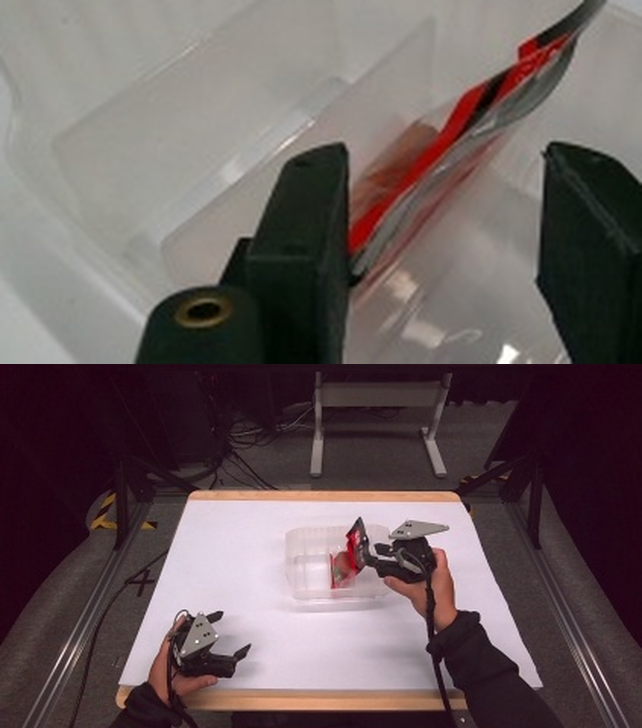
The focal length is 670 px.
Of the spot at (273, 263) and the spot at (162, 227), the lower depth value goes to the spot at (273, 263).
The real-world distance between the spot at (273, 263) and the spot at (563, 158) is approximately 45 millimetres.
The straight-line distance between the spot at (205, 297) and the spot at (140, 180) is 191 millimetres.
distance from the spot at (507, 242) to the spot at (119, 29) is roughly 166 millimetres
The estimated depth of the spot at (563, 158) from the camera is 92 millimetres.
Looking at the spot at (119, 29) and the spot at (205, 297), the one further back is the spot at (119, 29).
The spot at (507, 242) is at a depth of 254 millimetres.
